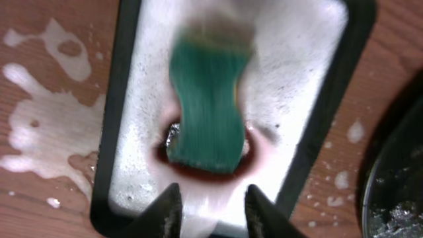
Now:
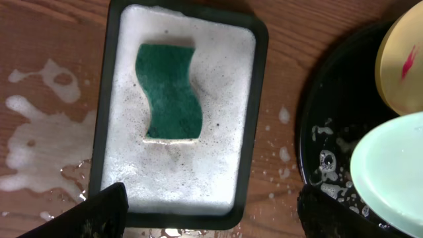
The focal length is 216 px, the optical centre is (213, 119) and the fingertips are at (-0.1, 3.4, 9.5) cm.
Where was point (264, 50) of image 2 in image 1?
[361, 41]
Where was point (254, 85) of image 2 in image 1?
[330, 92]
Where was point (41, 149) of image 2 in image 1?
[46, 131]
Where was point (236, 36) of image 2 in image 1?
[320, 13]
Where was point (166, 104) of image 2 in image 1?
[201, 116]
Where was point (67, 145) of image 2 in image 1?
[74, 132]
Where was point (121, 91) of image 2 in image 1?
[142, 76]
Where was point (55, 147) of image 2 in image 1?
[61, 132]
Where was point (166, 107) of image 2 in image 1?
[200, 120]
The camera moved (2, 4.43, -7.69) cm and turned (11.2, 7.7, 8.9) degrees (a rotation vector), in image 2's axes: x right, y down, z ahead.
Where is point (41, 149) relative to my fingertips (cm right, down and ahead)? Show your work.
Same point in image 1: (46, 131)
Lens distortion: small
Corrected for the turn = (46, 131) rotated by (-11.2, -7.7, -8.9) degrees = (-7, 212)
Shift in y = 212 - 149 = 63 px
Pixels from centre = 212 - 119 = 93 px
Depth = (focal length * move down - pixels from centre * move ahead) / shift = (216 * 4.43 - 93 * (-7.69)) / 63 = (956.88 - (-715.17)) / 63 = 1672.05 / 63 = 26.5 cm
Right of the camera ≈ -21.5 cm
Down from the camera ≈ 3.7 cm
Offset = (right, down, depth) - fingertips = (-21.5, 3.7, 26.5) - (-0.1, 3.4, 9.5) = (-21.4, 0.3, 17.0) cm
Between the fingers? no
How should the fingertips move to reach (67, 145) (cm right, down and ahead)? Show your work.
Same point in image 1: (74, 132)
Lens distortion: small
Corrected for the turn = (74, 132) rotated by (-11.2, -7.7, -8.9) degrees = (29, 207)
Shift in y = 207 - 145 = 62 px
Pixels from centre = 207 - 119 = 88 px
Depth = (focal length * move down - pixels from centre * move ahead) / shift = (216 * 4.43 - 88 * (-7.69)) / 62 = (956.88 - (-676.72)) / 62 = 1633.6 / 62 = 26.3 cm
Right of the camera ≈ -18.1 cm
Down from the camera ≈ 3.3 cm
Offset = (right, down, depth) - fingertips = (-18.1, 3.3, 26.3) - (-0.1, 3.4, 9.5) = (-18.0, -0.1, 16.8) cm
Between the fingers? no
